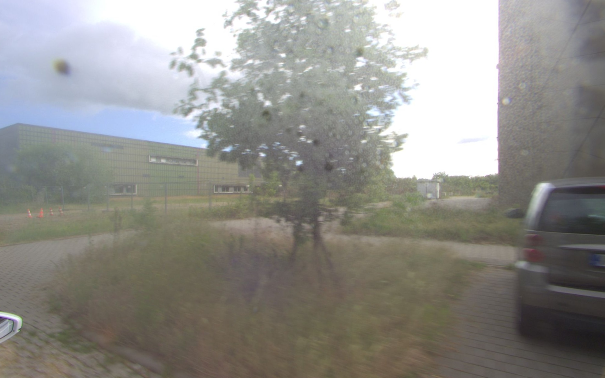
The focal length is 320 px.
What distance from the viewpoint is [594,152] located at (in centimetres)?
1250

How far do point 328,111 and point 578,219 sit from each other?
262 centimetres

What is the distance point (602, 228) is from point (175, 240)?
257 inches

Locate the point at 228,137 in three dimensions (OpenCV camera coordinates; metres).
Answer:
(-0.97, -0.65, 4.19)

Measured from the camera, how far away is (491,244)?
25.2ft

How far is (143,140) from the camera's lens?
56.4 meters

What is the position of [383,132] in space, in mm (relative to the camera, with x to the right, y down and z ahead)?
(918, -614, 3589)

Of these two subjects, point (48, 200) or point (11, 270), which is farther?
point (48, 200)

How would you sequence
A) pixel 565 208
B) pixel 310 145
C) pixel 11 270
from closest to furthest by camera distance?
pixel 565 208, pixel 310 145, pixel 11 270

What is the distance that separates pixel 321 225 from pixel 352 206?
562mm

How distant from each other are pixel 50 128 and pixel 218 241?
51.4 meters

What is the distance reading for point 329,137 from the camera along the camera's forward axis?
3.83 metres

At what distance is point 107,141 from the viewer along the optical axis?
168 ft

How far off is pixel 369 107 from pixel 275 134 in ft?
3.88

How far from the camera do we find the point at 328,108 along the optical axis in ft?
11.5

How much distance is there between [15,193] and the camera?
2955cm

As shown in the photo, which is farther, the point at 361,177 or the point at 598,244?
the point at 361,177

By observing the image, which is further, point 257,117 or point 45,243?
point 45,243

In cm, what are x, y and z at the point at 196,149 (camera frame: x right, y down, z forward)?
(-2220, -791, 6632)

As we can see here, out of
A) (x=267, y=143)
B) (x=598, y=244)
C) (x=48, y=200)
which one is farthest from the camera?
(x=48, y=200)

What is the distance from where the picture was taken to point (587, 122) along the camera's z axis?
12.6m

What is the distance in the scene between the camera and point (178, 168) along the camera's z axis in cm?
6259

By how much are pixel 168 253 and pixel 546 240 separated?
5.83 meters
